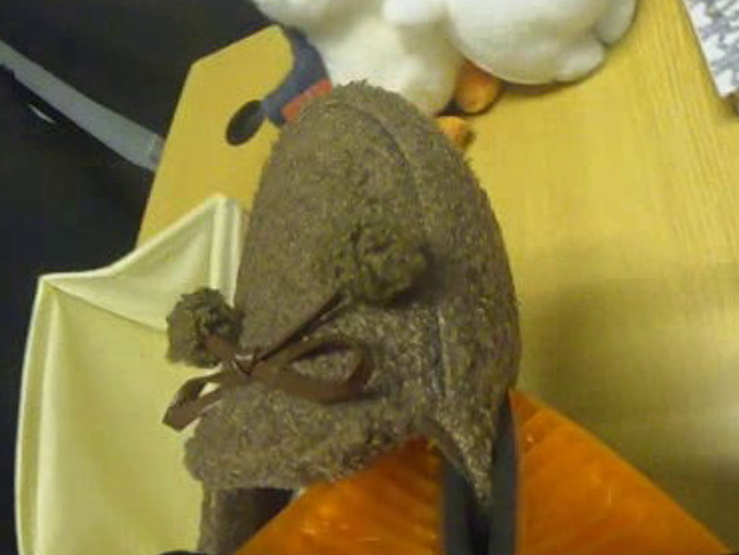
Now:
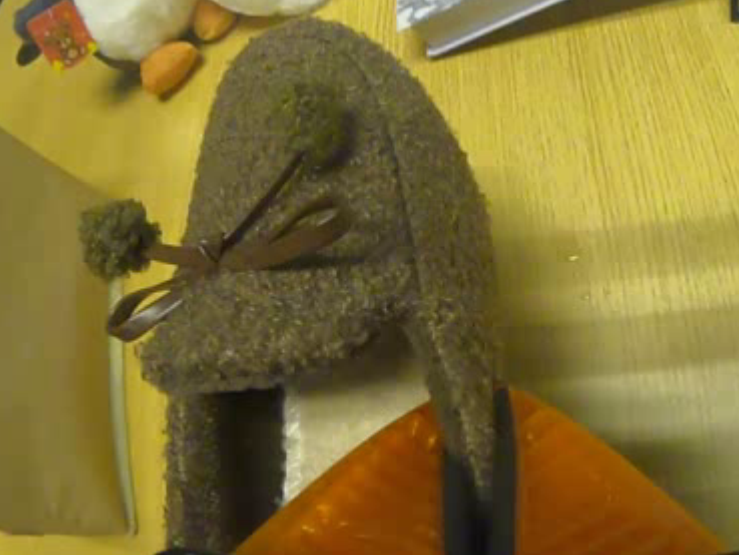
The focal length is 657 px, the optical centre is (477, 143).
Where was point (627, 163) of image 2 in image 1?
out of view
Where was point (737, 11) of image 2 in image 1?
out of view
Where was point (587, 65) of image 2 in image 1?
out of view
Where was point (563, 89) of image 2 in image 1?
out of view
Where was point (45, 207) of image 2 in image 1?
hidden
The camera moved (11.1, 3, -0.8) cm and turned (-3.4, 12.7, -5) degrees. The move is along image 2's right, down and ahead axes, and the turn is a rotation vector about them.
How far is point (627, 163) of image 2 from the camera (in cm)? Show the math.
In image 1: out of view, so can't triangulate
Estimated depth ≈ 33.5 cm
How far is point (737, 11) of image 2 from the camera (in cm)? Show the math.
In image 1: out of view, so can't triangulate
Estimated depth ≈ 34.8 cm
